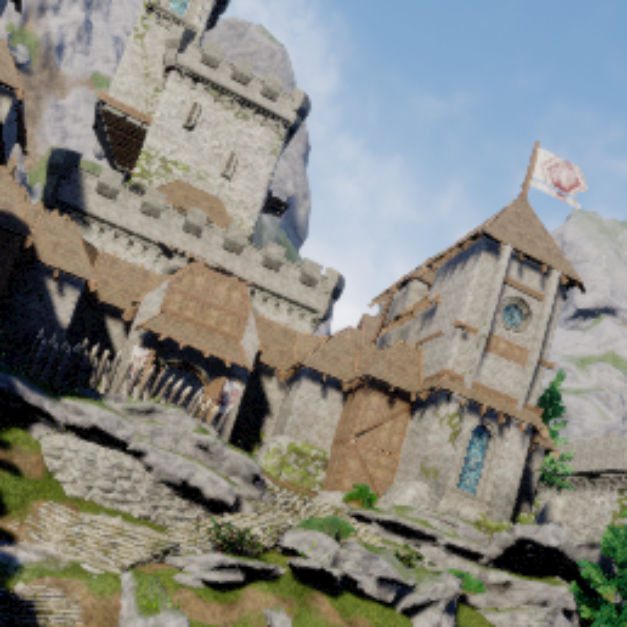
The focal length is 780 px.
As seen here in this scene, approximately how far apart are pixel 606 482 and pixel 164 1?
5294cm

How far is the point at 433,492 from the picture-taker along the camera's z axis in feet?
128

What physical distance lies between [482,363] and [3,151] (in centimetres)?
2791

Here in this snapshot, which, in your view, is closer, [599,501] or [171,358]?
[171,358]

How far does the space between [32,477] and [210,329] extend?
15062 mm

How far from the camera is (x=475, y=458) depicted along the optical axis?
40.6 metres

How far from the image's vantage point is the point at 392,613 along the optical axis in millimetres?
29158

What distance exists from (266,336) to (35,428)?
18753mm

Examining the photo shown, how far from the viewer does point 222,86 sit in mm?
69196

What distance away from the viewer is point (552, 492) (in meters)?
55.4

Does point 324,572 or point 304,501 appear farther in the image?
point 304,501

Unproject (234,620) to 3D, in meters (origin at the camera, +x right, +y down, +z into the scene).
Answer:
(-2.70, 10.51, 25.55)

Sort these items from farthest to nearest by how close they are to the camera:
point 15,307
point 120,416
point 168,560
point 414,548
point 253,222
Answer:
1. point 253,222
2. point 15,307
3. point 414,548
4. point 120,416
5. point 168,560

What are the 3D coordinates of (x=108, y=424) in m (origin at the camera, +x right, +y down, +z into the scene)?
(-8.19, 4.79, 32.90)

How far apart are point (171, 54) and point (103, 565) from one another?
50882 mm

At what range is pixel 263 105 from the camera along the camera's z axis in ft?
229

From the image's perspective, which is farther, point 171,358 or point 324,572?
point 171,358

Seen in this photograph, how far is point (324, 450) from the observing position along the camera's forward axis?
44032mm

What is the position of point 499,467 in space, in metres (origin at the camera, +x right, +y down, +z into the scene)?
(10.09, 8.42, 40.46)

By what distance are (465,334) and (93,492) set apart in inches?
815

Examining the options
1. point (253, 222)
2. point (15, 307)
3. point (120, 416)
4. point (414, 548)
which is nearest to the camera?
point (120, 416)

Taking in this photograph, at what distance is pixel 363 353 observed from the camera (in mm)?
47407

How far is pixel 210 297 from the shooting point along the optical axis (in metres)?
44.4
